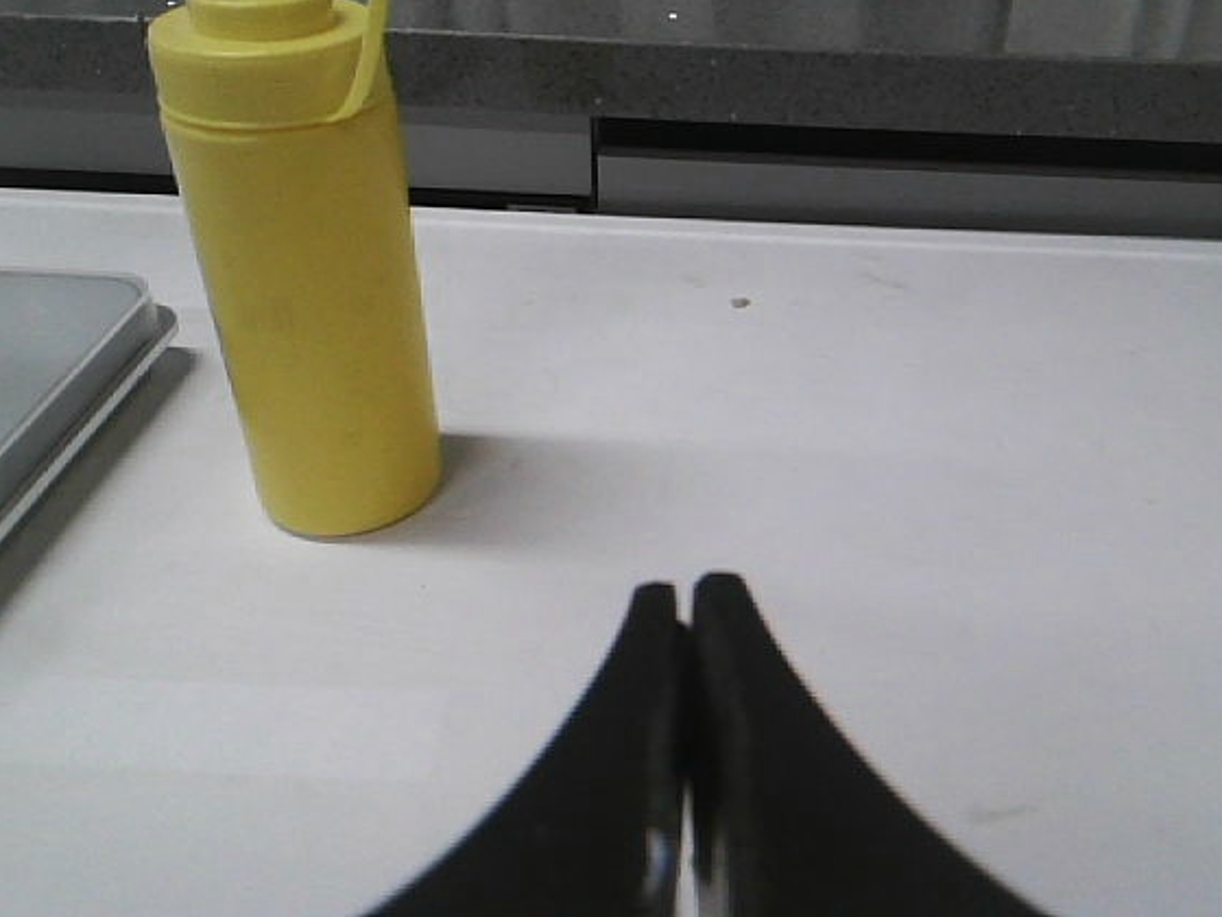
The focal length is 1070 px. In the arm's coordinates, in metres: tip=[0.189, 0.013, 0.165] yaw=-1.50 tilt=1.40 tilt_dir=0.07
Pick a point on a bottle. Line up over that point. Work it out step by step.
Bottle: at (280, 110)
Spot straight below the gripper: below the picture
Gap right in the picture ≈ -0.109 m
Gap up in the picture ≈ 0.191 m
Picture right, in the arm's axes = (cos(yaw), sin(yaw)) = (cos(-1.50), sin(-1.50)) = (0.071, -0.997)
Picture up, in the arm's axes = (-sin(yaw), cos(yaw)) = (0.997, 0.071)
Move = gap right · picture right + gap up · picture up = -0.109 · (0.071, -0.997) + 0.191 · (0.997, 0.071) = (0.183, 0.122) m
Goal = tip + move = (0.189, 0.013) + (0.183, 0.122) = (0.372, 0.135) m
Distance to move = √(0.183² + 0.122²) = 0.220 m
Lined up before the move (within 0.02 m)? 0.220 ≥ 0.02, so no
